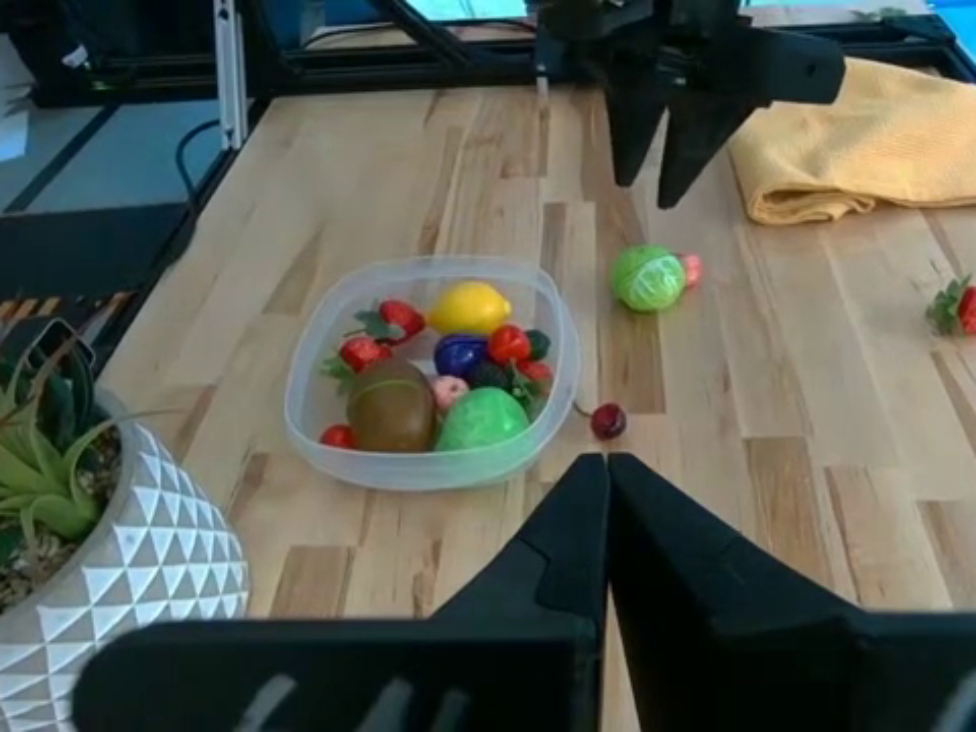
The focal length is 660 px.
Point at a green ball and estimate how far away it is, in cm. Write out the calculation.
Location: (647, 281)
Opposite edges: (613, 278), (684, 278)
Apparent span = 684 - 613 = 71 px
Physical span: about 4.9 cm
Distance from the camera = focal length * physical span / apparent span = 660 * 4.9 / 71 = 45.5 cm
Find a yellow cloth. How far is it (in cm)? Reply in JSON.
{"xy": [913, 143], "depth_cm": 53.7}
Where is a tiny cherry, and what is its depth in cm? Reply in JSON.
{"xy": [606, 417], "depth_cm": 40.1}
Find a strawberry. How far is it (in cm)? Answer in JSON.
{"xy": [964, 308], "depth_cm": 42.9}
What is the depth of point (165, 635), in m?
0.035
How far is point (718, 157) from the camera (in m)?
0.596
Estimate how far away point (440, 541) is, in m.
0.366
